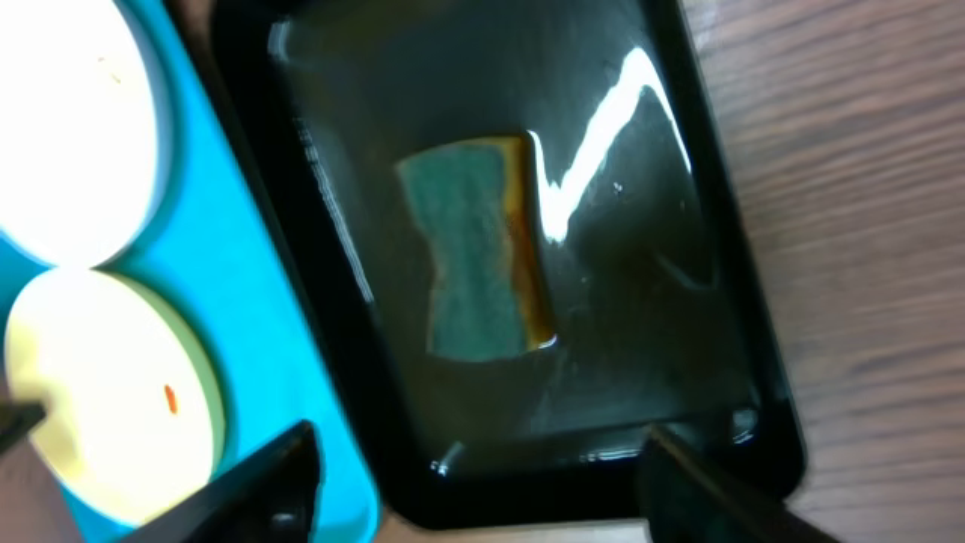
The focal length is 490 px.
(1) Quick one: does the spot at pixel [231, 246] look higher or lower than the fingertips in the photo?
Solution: In the photo, the spot at pixel [231, 246] appears higher than the fingertips.
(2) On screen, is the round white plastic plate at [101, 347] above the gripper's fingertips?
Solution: Yes.
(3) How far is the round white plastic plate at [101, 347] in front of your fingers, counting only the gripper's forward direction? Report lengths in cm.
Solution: The axial distance from the jaws to the round white plastic plate at [101, 347] is 21.6cm.
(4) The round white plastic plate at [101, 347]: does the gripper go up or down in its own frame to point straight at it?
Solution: To aim directly at the round white plastic plate at [101, 347], the end effector must shift, in its own frame, down.
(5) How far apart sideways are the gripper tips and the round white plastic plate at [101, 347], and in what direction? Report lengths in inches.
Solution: The side-to-side move that centers the gripper on the round white plastic plate at [101, 347] is 10.6in to the left.
